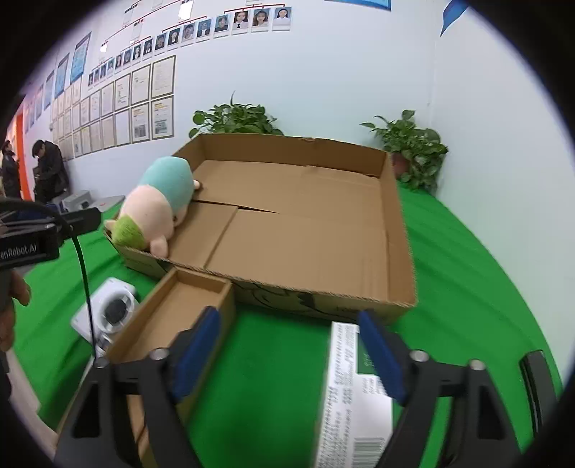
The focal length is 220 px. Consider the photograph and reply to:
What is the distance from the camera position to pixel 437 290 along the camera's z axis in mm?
324

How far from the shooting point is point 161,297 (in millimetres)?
219

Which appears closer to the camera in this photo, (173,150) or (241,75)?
(241,75)

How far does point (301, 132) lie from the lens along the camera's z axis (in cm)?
118.9

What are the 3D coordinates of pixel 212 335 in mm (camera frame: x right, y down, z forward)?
(-36, 40, 93)

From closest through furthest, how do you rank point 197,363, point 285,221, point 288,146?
point 197,363 < point 285,221 < point 288,146

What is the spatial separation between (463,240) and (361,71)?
3.454 ft

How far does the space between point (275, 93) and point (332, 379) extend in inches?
53.83

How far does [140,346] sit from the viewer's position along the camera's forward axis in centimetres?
16.8

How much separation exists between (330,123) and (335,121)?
3.7cm

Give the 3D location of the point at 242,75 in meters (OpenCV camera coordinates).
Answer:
(-0.288, -1.042, 1.018)

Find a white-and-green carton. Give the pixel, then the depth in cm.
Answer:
(347,403), 14.9 cm

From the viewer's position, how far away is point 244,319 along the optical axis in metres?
0.266

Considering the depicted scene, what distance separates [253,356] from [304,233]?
0.695 feet

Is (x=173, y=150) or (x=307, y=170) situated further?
(x=173, y=150)

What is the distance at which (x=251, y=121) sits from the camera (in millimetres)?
1032

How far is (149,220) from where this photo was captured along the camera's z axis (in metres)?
0.284

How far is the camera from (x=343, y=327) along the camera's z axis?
8.74 inches
